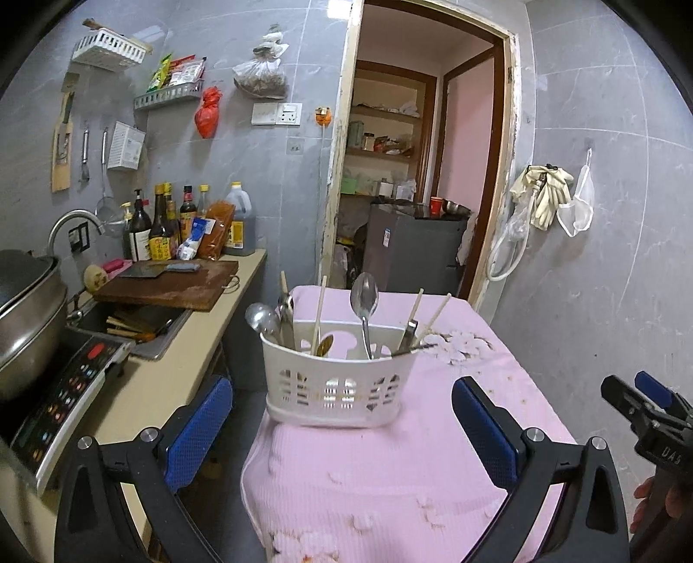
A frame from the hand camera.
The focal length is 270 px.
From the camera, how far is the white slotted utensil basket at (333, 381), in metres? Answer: 0.284 metres.
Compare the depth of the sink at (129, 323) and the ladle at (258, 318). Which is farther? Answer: The sink.
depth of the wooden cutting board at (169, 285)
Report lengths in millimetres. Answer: 545 millimetres.
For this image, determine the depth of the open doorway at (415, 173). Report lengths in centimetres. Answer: 201.6 centimetres.
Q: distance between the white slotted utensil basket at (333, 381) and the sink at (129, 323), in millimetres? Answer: 565 millimetres.
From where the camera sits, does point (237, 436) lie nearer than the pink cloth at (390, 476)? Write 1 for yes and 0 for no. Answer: 0
